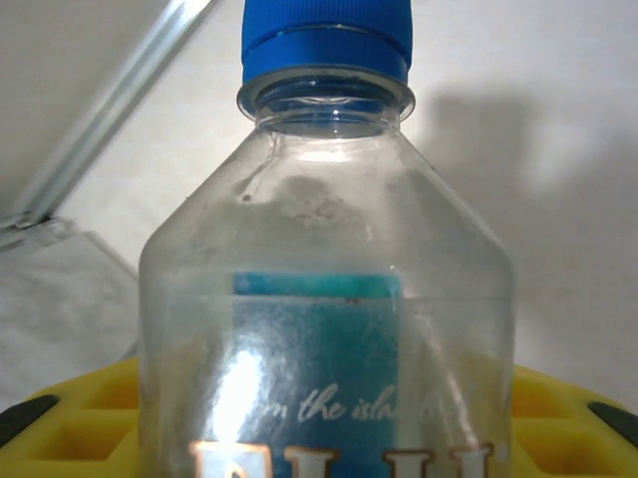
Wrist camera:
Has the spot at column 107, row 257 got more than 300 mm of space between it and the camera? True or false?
true
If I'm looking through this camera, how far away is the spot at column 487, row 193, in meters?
0.498 m
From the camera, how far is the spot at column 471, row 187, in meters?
0.497 m
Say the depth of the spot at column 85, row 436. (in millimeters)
61 mm
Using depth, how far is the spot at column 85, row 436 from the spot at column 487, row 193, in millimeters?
513 mm
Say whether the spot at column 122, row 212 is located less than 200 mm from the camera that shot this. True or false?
false
